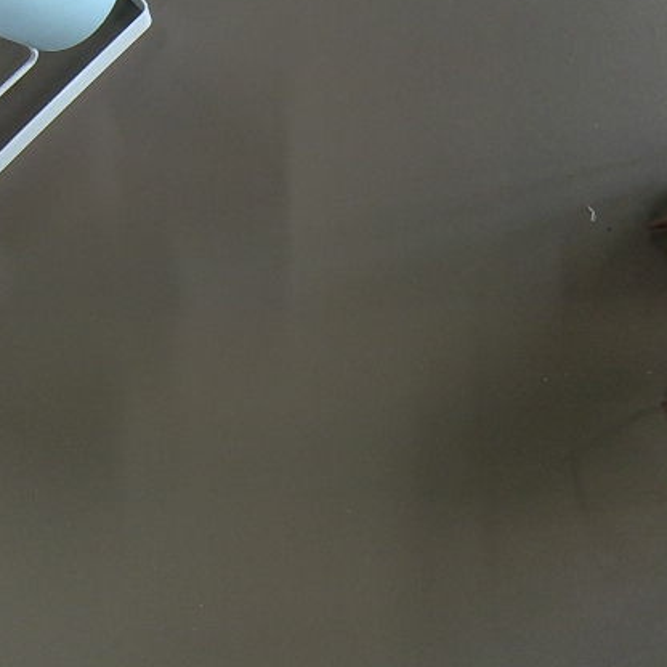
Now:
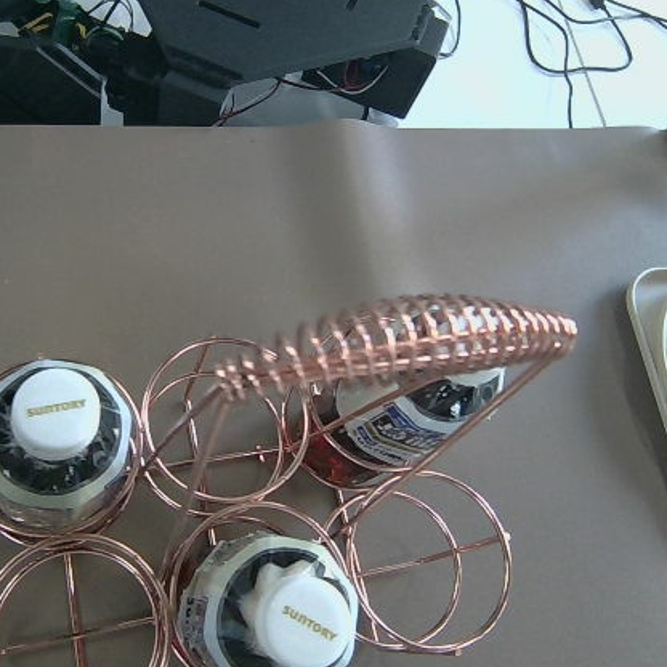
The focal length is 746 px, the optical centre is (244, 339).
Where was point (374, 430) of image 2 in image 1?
out of view
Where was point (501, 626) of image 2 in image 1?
out of view
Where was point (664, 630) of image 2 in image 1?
out of view
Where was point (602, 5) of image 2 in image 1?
out of view
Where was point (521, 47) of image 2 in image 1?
out of view
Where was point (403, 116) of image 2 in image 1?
out of view
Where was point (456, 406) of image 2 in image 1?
out of view
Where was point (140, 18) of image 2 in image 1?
out of view
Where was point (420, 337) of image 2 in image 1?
out of view
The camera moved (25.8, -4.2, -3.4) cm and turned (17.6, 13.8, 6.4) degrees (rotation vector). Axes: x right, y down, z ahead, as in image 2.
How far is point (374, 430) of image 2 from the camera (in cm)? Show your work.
In image 1: out of view, so can't triangulate
Depth by eye ≈ 37.2 cm
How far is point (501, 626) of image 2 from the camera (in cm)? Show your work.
In image 1: out of view, so can't triangulate
Depth by eye ≈ 48.1 cm
